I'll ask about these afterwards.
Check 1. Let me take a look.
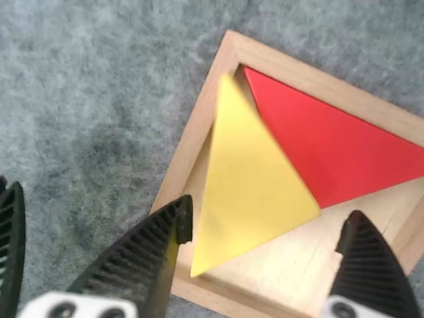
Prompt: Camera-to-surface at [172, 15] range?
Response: I'd say 13.0 centimeters.

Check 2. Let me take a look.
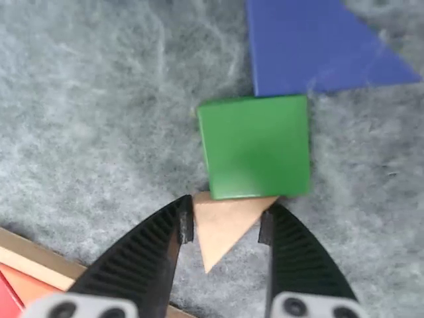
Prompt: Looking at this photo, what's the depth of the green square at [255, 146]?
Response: Depth: 10.2 centimeters.

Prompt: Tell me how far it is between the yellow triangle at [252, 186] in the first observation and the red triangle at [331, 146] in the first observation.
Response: Estimated: 3.8 centimeters.

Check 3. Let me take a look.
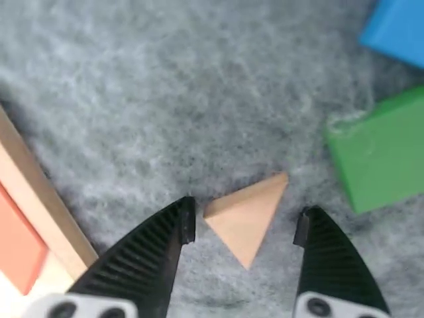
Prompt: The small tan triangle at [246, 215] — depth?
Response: The depth is 11.0 centimeters.

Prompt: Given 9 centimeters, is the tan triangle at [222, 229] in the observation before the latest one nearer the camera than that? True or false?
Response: False.

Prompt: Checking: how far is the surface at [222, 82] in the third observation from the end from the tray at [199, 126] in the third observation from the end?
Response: Around 2.2 centimeters.

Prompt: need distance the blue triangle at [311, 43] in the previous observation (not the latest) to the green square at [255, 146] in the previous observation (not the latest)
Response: It's about 3.6 centimeters.

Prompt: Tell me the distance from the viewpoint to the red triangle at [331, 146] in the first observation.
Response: It's about 12.9 centimeters away.

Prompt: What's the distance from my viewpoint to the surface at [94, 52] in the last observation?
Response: Depth: 8.9 centimeters.

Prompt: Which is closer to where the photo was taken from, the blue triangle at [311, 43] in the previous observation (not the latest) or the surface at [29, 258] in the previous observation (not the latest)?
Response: That's the blue triangle at [311, 43] in the previous observation (not the latest).

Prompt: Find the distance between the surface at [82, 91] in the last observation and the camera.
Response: 9.5 centimeters.

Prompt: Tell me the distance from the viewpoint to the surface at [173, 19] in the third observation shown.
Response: Depth: 8.3 centimeters.

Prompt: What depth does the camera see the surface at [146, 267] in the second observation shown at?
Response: 8.8 centimeters or so.

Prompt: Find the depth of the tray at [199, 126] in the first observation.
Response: 13.3 centimeters from the camera.

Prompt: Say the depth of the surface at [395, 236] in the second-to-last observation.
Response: Looks like 11.8 centimeters.

